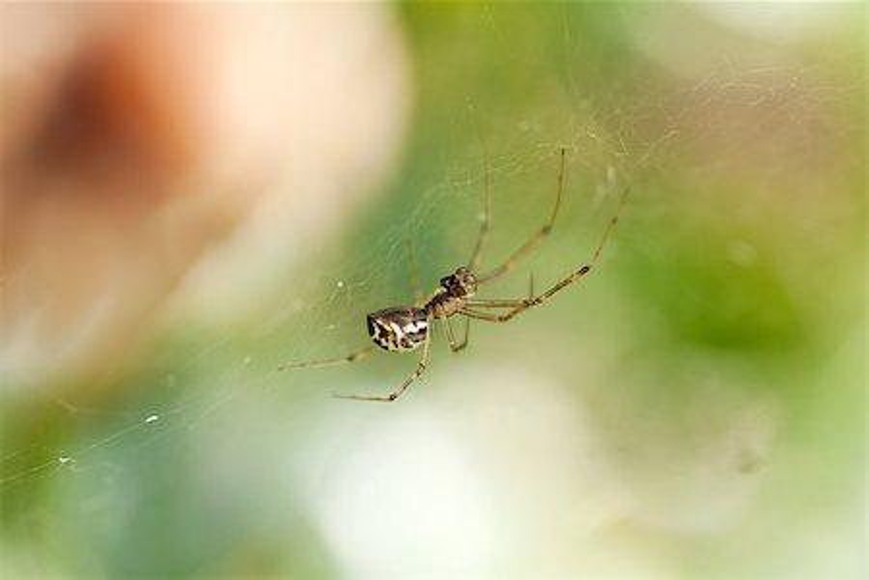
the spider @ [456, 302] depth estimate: 7.2 cm.
